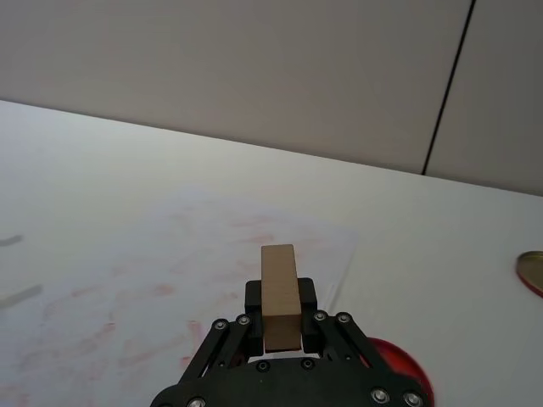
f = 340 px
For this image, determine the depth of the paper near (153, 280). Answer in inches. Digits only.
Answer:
10.9
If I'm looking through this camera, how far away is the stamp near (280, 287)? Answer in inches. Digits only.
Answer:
6.4
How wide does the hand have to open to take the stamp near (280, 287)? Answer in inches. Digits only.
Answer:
0.7
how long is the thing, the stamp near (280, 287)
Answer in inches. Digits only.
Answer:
2.0
